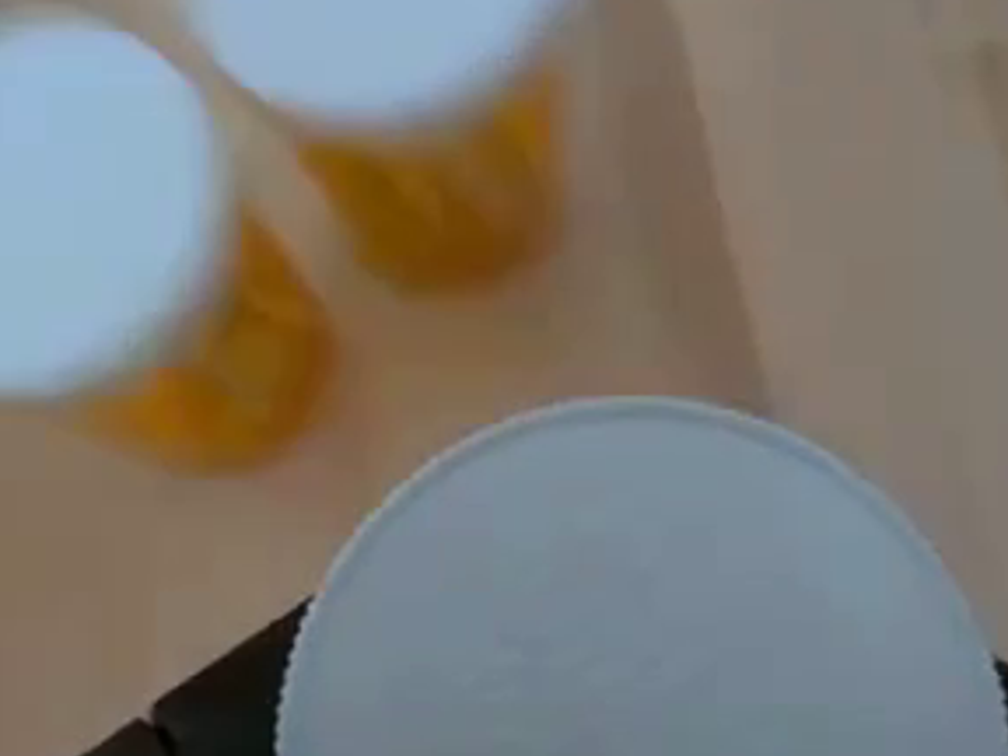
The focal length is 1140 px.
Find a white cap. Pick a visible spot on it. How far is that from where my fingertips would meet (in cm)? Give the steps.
Where the fingertips would meet: at (605, 646), depth ≈ 11.0 cm
White cap: at (645, 750), depth ≈ 7.3 cm
Ahead = object depth − fingertip depth = 7.3 − 11.0 = -3.7 cm
Right of the fingertips ≈ -0.1 cm
Down from the fingertips ≈ 0.0 cm
Straight-line distance = √(ahead² + right² + down²) = √((-3.7)² + (-0.1)² + 0.0²) = 3.7 cm
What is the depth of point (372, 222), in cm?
17.4
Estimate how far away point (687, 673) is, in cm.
7.4
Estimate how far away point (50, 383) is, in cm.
12.4
